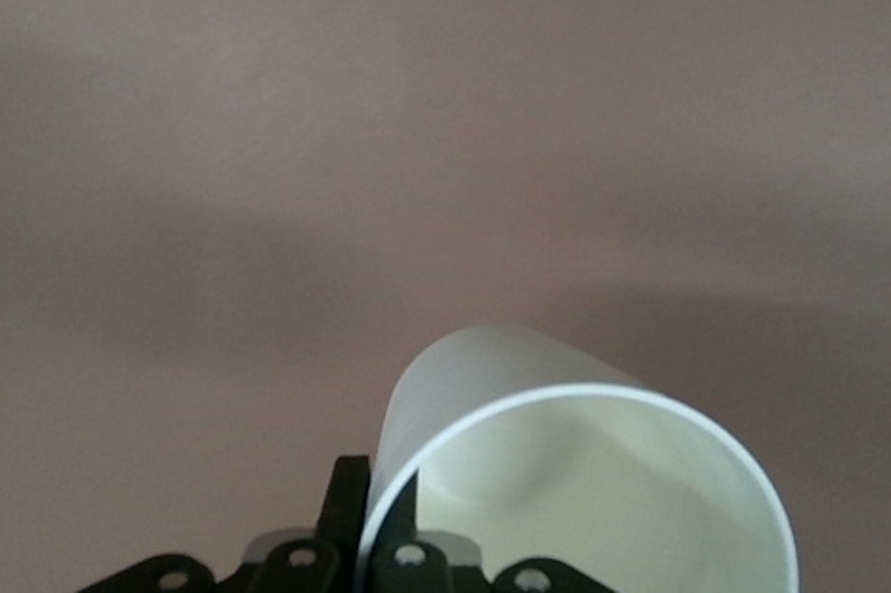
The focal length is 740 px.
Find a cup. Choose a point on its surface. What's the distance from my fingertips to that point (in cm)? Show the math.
Where the fingertips would meet: at (373, 526), depth ≈ 16.4 cm
Cup: at (538, 452), depth ≈ 21.0 cm
Forward = object depth − fingertip depth = 21.0 − 16.4 = 4.6 cm
Right of the fingertips ≈ 4.4 cm
Down from the fingertips ≈ -0.4 cm
Total distance = √(forward² + right² + down²) = √(4.6² + 4.4² + (-0.4)²) = 6.4 cm
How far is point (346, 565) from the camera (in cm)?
12.6
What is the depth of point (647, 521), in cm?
17.4
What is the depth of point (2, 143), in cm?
34.3
